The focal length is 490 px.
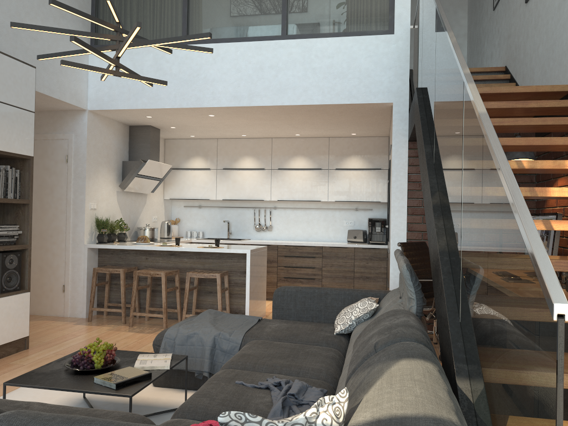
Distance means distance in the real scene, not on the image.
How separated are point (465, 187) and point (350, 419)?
0.94m

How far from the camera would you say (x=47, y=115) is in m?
5.79

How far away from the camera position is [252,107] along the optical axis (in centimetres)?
537

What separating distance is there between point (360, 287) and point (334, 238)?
0.97 meters

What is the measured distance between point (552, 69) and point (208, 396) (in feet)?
13.2

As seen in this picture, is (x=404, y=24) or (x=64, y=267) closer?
(x=404, y=24)

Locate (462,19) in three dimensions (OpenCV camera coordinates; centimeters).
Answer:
(321, -346, 882)

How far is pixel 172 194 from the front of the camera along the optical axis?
7694 mm

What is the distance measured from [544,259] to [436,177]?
6.09 feet

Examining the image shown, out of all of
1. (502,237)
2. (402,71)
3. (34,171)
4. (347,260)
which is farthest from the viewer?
(347,260)

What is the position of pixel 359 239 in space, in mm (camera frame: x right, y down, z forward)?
(1111, 395, 7220)

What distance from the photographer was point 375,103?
5.07m

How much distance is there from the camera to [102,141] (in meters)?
6.01

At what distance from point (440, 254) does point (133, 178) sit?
4960 millimetres

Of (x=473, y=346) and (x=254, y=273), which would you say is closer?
(x=473, y=346)

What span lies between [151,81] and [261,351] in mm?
1719

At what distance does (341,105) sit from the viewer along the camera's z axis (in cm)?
520

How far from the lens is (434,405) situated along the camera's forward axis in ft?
3.85

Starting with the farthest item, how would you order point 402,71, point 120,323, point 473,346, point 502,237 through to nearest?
point 120,323 > point 402,71 > point 473,346 > point 502,237

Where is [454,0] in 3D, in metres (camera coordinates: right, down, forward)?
(3.07, -3.81, 8.84)

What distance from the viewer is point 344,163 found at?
23.6 feet

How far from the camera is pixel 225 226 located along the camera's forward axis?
25.8 ft

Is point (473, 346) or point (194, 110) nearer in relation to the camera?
point (473, 346)
